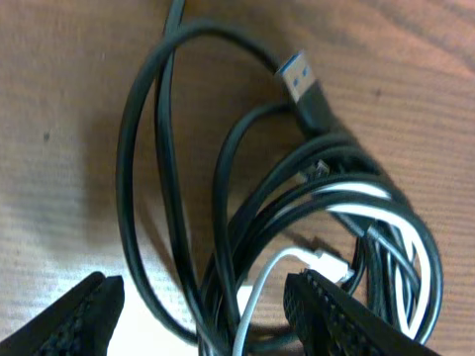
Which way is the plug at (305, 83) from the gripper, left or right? The side of the gripper that the plug at (305, 83) is on is the right.
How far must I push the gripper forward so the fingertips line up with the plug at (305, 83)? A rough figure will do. Ignoring sideways offset, the plug at (305, 83) is ahead of the fingertips along the gripper's pointing direction by 61 mm.
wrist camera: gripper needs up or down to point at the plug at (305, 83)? Going by the hand-eye camera, the hand must shift toward the plug at (305, 83) up.
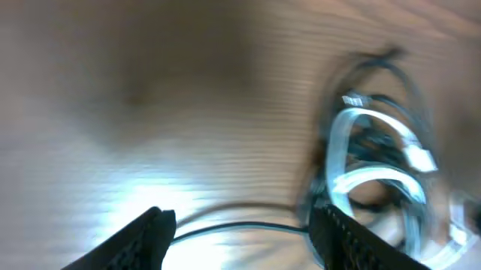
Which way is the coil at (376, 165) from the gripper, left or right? The side of the gripper that the coil at (376, 165) is on is the right.
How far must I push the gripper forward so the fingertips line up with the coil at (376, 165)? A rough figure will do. Ignoring sideways offset, the coil at (376, 165) is ahead of the fingertips along the gripper's pointing direction by 106 mm.
